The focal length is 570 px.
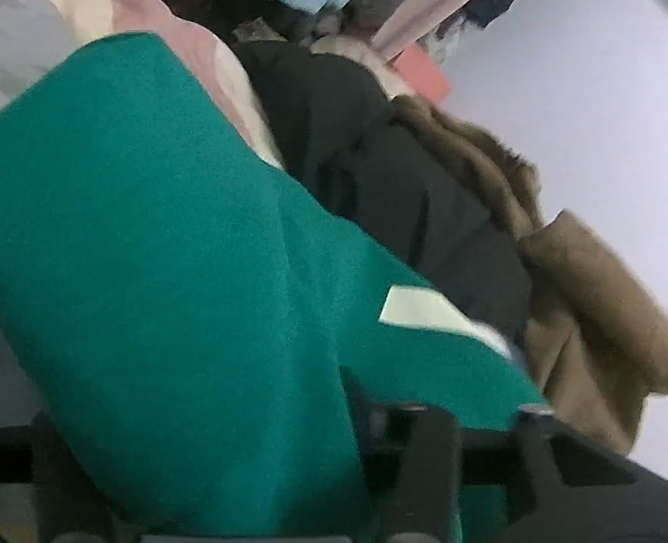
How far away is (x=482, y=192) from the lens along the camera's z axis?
0.601m

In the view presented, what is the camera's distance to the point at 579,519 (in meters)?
0.065

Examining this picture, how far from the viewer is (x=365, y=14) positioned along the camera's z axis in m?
1.664

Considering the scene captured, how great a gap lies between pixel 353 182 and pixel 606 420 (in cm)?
36.5

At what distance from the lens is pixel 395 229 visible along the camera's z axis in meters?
0.486

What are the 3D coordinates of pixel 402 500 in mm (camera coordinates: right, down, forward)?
(10, 31, 73)

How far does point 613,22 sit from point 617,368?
1963mm

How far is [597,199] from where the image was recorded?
1875 mm

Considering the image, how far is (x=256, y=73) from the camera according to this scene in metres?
0.592

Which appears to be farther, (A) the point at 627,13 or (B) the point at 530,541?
(A) the point at 627,13

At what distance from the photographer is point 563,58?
2.018 metres

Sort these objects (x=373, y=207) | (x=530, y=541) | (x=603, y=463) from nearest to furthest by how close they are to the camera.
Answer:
1. (x=530, y=541)
2. (x=603, y=463)
3. (x=373, y=207)

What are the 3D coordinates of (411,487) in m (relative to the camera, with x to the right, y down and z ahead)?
(0.012, 0.031, 0.076)

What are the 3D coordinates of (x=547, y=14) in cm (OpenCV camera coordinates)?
(92.5, -105.0, 207.8)

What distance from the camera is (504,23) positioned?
2.153 meters

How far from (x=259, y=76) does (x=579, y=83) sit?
181.8 cm

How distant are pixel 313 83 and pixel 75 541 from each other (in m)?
0.543

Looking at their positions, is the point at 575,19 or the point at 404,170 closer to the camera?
the point at 404,170

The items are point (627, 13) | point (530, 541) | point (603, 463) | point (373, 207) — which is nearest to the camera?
point (530, 541)

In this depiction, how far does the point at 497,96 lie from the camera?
6.902 ft

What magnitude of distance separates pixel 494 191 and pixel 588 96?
5.506ft

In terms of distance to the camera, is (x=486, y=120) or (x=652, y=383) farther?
(x=486, y=120)

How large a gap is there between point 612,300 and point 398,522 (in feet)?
1.838
